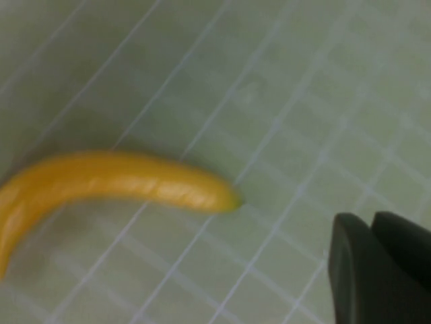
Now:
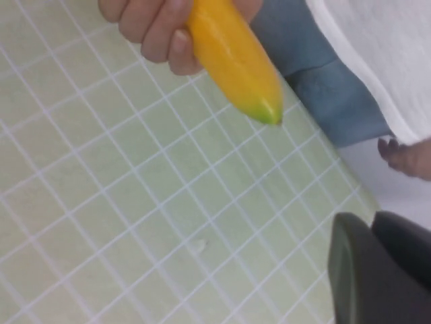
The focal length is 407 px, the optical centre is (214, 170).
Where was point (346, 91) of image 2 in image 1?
out of view
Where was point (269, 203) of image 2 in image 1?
[319, 17]
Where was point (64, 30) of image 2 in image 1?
out of view
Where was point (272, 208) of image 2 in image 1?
[325, 21]
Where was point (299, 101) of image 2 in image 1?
out of view
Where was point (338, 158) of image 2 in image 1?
out of view
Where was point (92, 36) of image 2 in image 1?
out of view
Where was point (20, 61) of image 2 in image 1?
out of view
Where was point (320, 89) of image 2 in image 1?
out of view
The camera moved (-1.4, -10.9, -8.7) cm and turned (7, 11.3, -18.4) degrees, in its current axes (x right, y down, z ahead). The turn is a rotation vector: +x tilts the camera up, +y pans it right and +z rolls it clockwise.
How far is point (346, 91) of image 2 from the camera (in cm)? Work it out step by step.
In image 1: out of view, so can't triangulate
Depth: about 53.1 cm
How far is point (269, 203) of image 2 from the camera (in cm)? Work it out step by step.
In image 1: (319, 17)
Lens distortion: small
Corrected for the turn = (319, 17) rotated by (-7, -11.3, 18.4) degrees = (268, 101)
Parallax in y = 101 - 203 = -102 px
Pixels from centre = 101 - 170 = -69 px
Depth = (focal length * move down - pixels from centre * move ahead) / parallax = (407 * (-10.9) - (-69) * (-8.7)) / (-102) = (-4436.3 - 600.3) / (-102) = -5036.6 / (-102) = 49.4 cm
